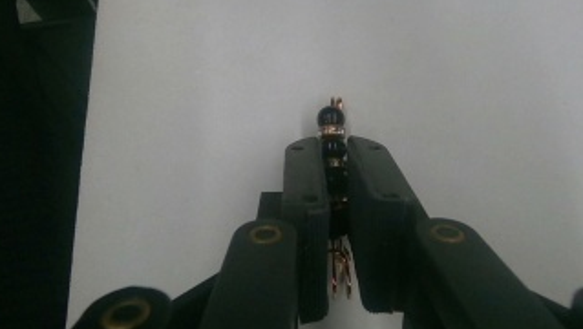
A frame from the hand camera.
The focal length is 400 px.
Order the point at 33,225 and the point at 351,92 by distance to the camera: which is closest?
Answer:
the point at 351,92
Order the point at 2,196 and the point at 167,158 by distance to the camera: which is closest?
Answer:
the point at 167,158
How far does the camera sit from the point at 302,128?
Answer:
~120 millimeters
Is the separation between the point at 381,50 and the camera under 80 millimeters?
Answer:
nope
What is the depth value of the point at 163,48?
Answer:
~125 millimeters
